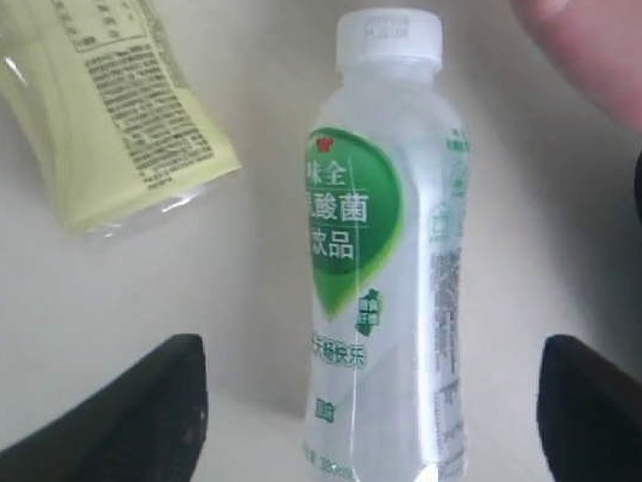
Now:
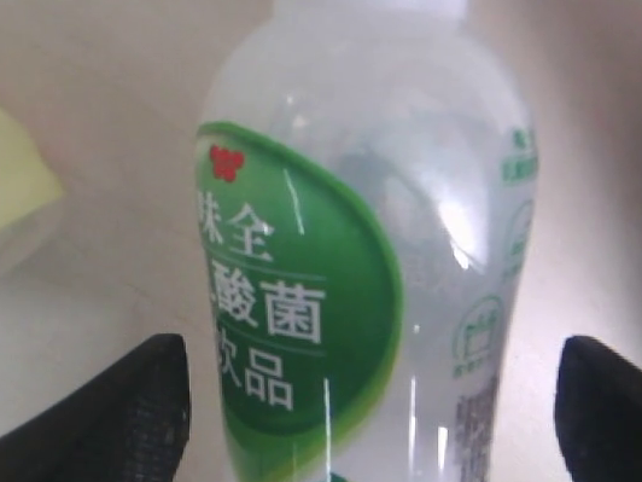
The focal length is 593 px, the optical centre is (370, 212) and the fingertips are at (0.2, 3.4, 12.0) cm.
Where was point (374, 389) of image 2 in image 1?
[391, 243]
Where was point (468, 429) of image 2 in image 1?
[437, 273]
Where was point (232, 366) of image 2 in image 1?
[322, 246]
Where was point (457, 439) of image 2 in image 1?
[431, 276]
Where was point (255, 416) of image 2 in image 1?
[333, 267]
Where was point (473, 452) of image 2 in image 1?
[441, 288]
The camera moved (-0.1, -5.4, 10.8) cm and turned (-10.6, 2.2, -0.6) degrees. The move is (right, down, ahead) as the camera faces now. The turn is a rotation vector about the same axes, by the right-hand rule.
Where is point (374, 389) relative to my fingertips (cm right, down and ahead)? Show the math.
Match in image 1: (391, 243)
Lens distortion: small
Corrected for the turn = (391, 243) rotated by (10.6, -2.2, 0.6) degrees = (368, 133)
Shift in y = 133 - 389 = -256 px
Pixels from centre = 133 - 212 = -79 px
Depth = (focal length · move down - pixels from centre · move ahead) / shift = (593 · (-5.4) - (-79) · 10.8) / (-256) = (-3202.2 - (-853.2)) / (-256) = -2349 / (-256) = 9.2 cm
Right of the camera = (x - centre x) · depth / focal length = (374 - 370) · 9.2 / 593 = 0.1 cm
Down from the camera = (y - centre y) · depth / focal length = (389 - 212) · 9.2 / 593 = 2.7 cm
Offset = (right, down, depth) - fingertips = (0.1, 2.7, 9.2) - (0.2, 3.4, 12.0) = (-0.1, -0.7, -2.8) cm
Between the fingers? maybe
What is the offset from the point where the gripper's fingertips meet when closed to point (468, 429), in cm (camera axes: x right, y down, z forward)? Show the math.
Match in image 1: (437, 273)
Lens distortion: small
Corrected for the turn = (437, 273) rotated by (10.6, -2.2, 0.6) degrees = (414, 164)
Shift in y = 164 - 429 = -265 px
Pixels from centre = 164 - 212 = -48 px
Depth = (focal length · move down - pixels from centre · move ahead) / shift = (593 · (-5.4) - (-48) · 10.8) / (-265) = (-3202.2 - (-518.4)) / (-265) = -2683.8 / (-265) = 10.1 cm
Right of the camera = (x - centre x) · depth / focal length = (468 - 370) · 10.1 / 593 = 1.7 cm
Down from the camera = (y - centre y) · depth / focal length = (429 - 212) · 10.1 / 593 = 3.7 cm
Offset = (right, down, depth) - fingertips = (1.7, 3.7, 10.1) - (0.2, 3.4, 12.0) = (1.5, 0.3, -1.9) cm
Between the fingers? yes
